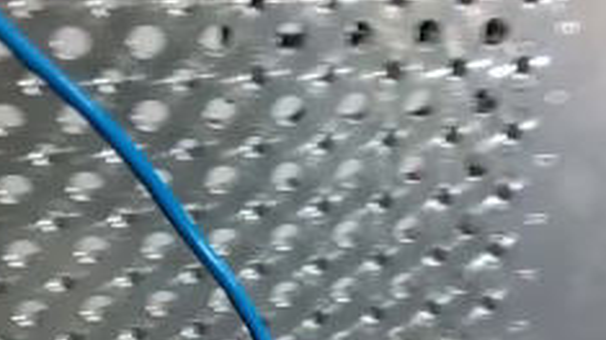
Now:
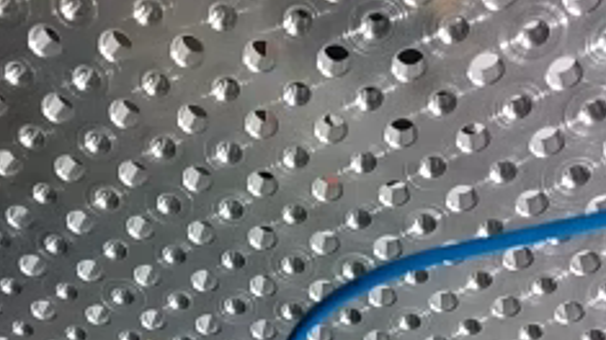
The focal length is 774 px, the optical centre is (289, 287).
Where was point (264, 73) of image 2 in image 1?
out of view
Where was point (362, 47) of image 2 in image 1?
out of view
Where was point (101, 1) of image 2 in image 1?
out of view
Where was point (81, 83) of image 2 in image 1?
out of view
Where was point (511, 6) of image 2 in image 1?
out of view
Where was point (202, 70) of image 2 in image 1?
out of view
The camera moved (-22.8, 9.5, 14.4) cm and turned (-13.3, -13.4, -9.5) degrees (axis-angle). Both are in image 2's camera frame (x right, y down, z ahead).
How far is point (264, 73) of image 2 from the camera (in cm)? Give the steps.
Same point in image 1: out of view, so can't triangulate
Depth by eye ≈ 21.3 cm
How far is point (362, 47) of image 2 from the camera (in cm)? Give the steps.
Same point in image 1: out of view, so can't triangulate
Depth by eye ≈ 20.5 cm
